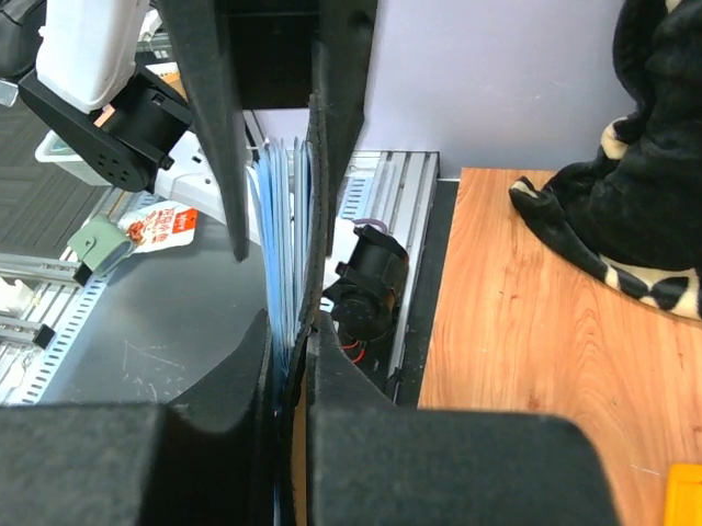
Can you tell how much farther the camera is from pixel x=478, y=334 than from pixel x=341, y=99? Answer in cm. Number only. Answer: 39.7
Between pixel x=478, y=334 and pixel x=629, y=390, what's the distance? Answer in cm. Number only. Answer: 15.4
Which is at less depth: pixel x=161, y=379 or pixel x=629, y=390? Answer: pixel x=629, y=390
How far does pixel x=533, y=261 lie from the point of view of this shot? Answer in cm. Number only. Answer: 60.3
